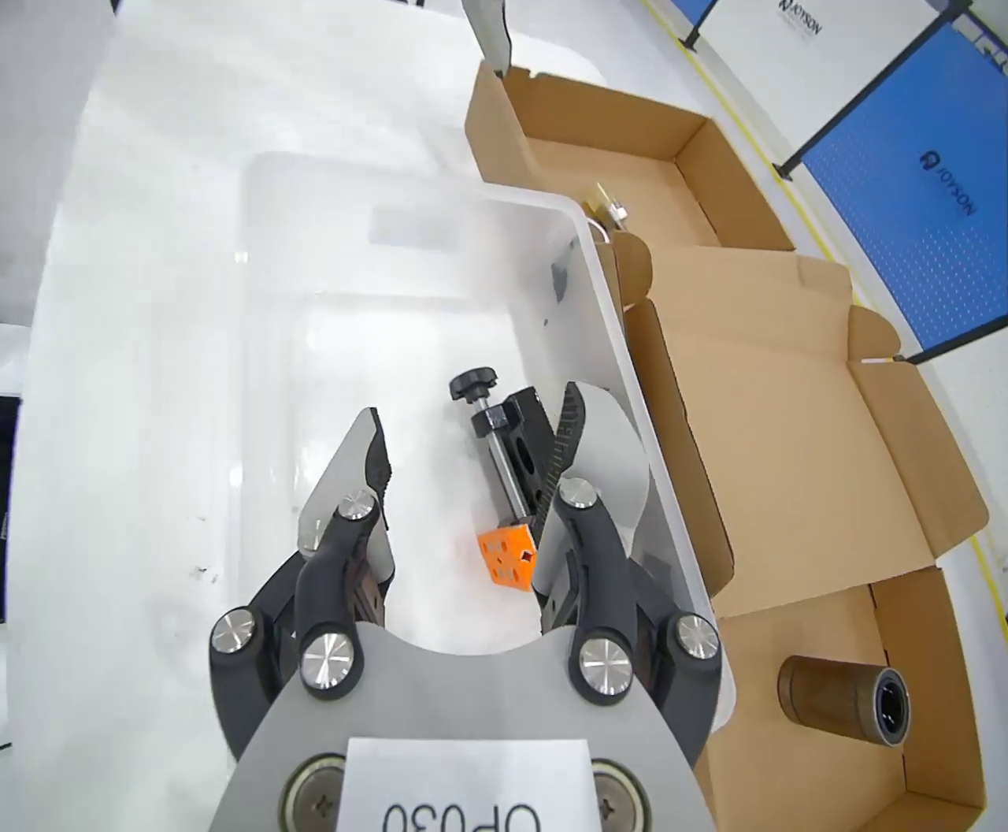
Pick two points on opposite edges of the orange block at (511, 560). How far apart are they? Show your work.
Real size ≈ 3.7 cm
Opposite edges: (500, 527), (521, 590)
Apparent size = sqrt((521 - 500)^2 + (590 - 527)^2) = 66 px
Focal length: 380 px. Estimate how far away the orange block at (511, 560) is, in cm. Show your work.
Distance from the camera = focal length * real size / apparent size = 380 * 3.7 / 66 = 21.3 cm
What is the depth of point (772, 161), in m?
2.085
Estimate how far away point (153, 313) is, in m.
0.235
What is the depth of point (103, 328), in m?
0.223
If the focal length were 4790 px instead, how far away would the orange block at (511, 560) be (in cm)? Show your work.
Distance from the camera = focal length * real size / apparent size = 4790 * 3.7 / 66 = 268.5 cm
